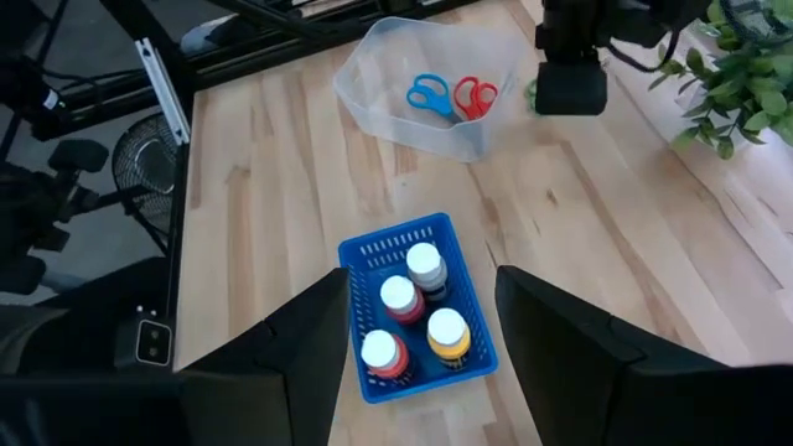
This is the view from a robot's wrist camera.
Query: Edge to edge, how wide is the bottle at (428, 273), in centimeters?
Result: 3.0
